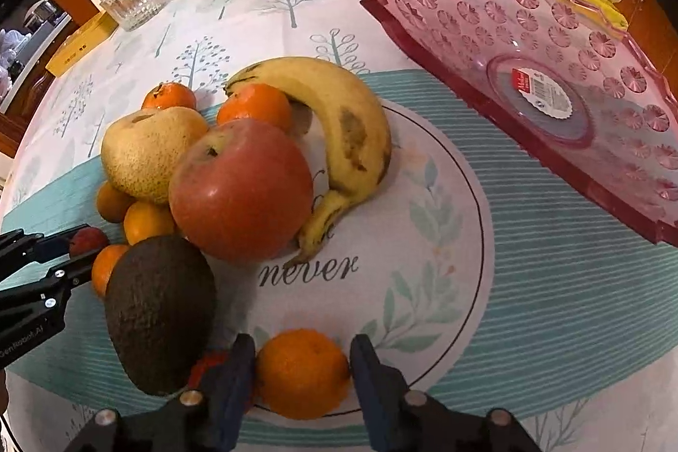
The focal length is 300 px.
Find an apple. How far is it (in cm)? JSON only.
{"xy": [240, 189], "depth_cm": 10.9}
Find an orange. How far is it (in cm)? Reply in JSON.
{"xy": [302, 370], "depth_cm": 10.4}
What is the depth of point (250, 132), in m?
0.111
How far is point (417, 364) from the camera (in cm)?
12.9
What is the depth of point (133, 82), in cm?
24.6
